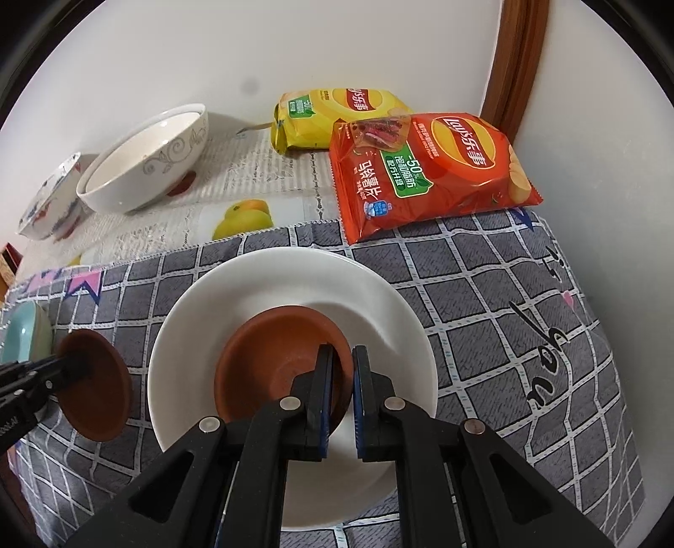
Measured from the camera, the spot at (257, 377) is 125mm away.
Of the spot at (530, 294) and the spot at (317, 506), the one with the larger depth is the spot at (530, 294).
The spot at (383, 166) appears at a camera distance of 172mm.
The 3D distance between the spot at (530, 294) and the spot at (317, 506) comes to 201mm.
